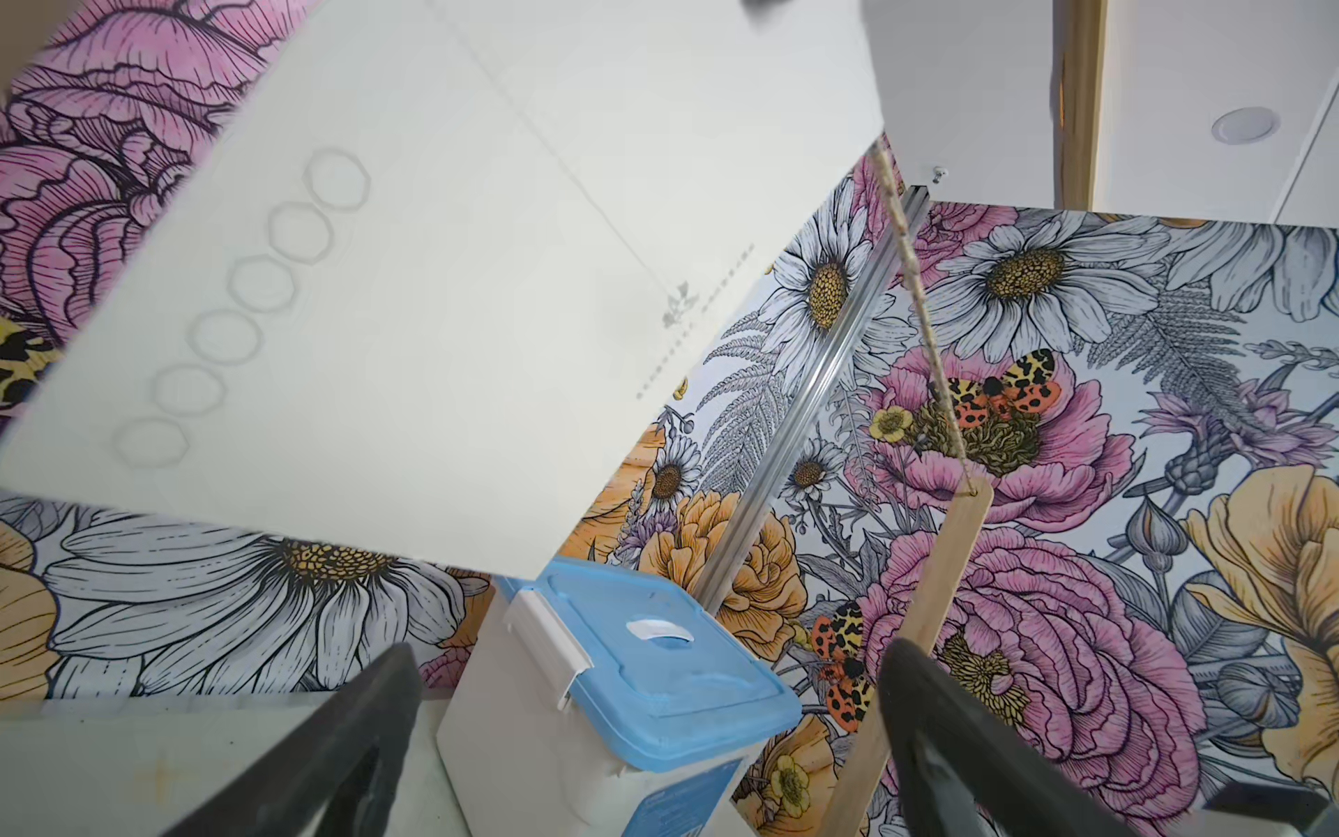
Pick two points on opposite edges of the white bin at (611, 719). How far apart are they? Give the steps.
Real size: about 35.7 cm
Edge pixels: (452, 697), (796, 697)
Size in the image = 796 - 452 = 344 px
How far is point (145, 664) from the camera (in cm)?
36.0
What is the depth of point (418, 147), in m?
0.08
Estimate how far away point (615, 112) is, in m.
0.10
